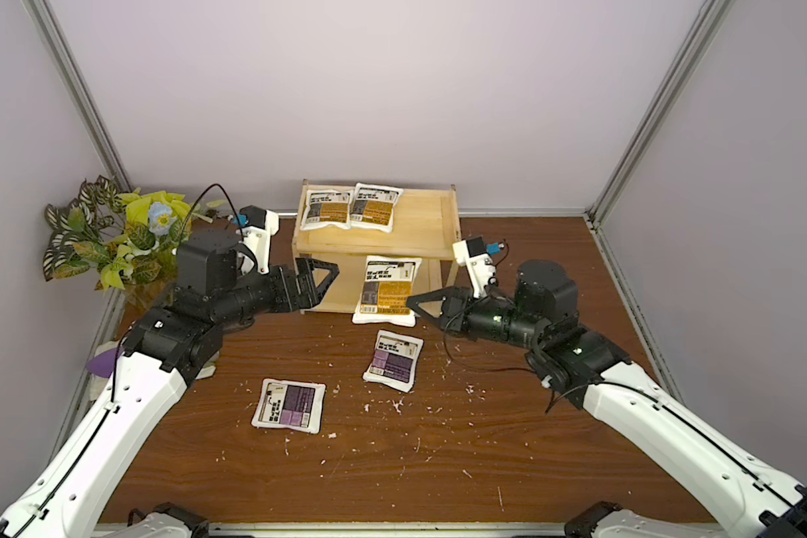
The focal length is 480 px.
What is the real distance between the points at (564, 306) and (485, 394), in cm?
42.3
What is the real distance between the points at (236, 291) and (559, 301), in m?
0.38
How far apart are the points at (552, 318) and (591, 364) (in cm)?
6.5
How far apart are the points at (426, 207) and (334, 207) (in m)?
0.18
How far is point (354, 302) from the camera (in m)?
0.77
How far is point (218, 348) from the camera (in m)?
0.55
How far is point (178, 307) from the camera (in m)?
0.56
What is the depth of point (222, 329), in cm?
55.3
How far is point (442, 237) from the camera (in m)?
0.91
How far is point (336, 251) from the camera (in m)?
0.91
